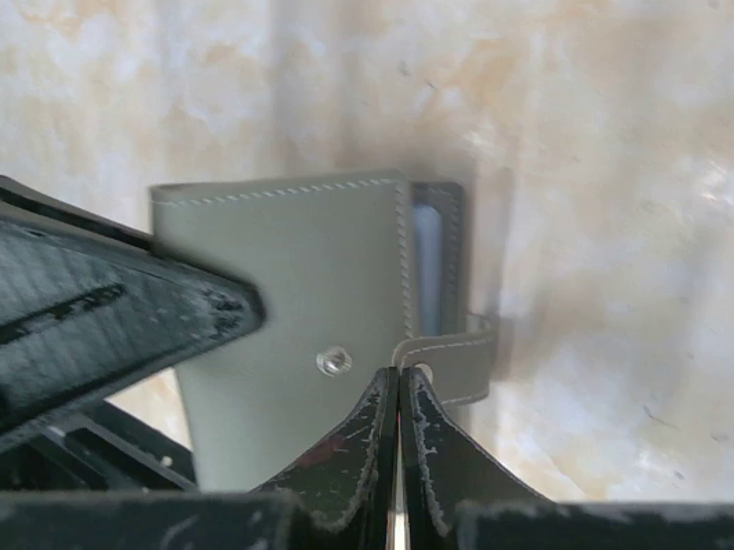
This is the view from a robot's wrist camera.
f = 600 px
Input: Using depth, how far is the point at 410,141 from the point at 468,66?
Output: 29 millimetres
Input: How far away does the point at 702,47 sit from the point where this was shot?
Output: 136 millimetres
Input: For this image, determine the depth of the point at 337,454.
Output: 90 millimetres
Input: what's the real distance the point at 308,421 to the point at 702,47
Output: 139 millimetres
Input: Determine whether the point at 308,421 is located at a distance greater than 100 millimetres from the camera. Write 1 for yes and 0 for no.
Output: 1
